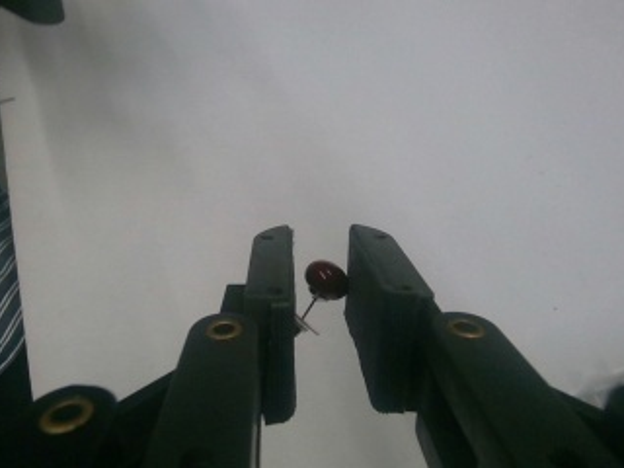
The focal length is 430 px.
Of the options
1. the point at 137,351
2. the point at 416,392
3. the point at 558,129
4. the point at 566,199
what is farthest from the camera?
the point at 558,129

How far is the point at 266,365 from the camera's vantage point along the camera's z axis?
73 mm

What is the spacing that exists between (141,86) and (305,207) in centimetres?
12.9

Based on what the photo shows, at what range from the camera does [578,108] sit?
294 millimetres

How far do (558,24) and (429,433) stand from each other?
14.19 inches

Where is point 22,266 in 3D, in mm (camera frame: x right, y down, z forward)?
(-142, 16, 195)

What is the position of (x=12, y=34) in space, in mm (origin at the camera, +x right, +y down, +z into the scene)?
(-194, -130, 256)

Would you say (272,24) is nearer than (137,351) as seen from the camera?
No

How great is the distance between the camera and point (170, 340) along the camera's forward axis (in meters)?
0.192

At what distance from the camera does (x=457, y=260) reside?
0.232 meters

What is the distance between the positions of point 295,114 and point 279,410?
0.212 meters

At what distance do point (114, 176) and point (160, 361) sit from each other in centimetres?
10.5

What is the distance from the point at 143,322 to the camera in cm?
19.3

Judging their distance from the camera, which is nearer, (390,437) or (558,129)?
(390,437)

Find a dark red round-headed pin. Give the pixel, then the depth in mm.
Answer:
(324,283), 102 mm

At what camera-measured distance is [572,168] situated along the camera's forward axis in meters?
0.271

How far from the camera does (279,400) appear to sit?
76mm

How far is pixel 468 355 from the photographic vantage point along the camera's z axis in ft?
0.211
